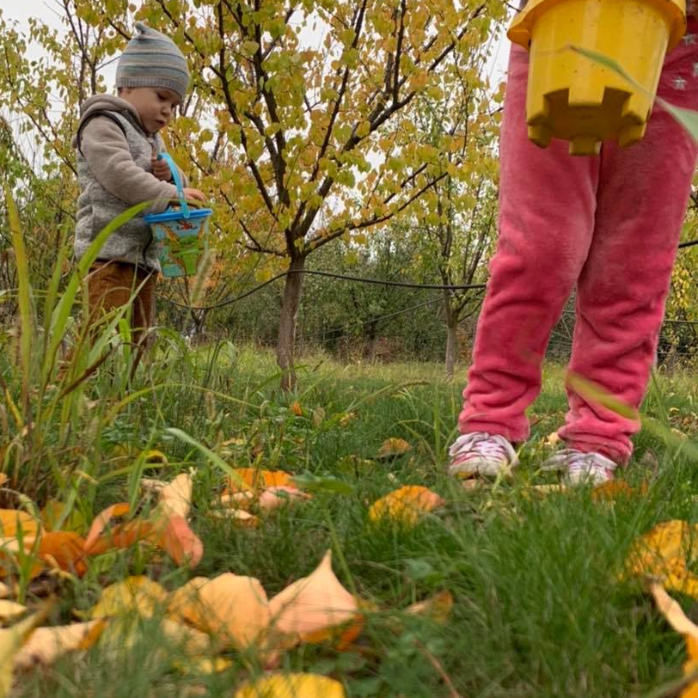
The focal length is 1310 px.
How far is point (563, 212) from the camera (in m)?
1.583
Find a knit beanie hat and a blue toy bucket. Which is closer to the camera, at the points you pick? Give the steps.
Knit beanie hat: at (153, 63), depth ≈ 263.6 cm
Blue toy bucket: at (180, 231), depth ≈ 214.7 cm
Depths: 214.7 < 263.6
Closer to the camera: blue toy bucket
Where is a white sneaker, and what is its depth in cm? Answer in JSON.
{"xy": [581, 467], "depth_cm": 152.6}
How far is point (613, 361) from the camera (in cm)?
167.8
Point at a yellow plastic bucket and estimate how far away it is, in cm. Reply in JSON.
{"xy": [608, 31], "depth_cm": 130.4}
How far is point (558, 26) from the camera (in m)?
1.331
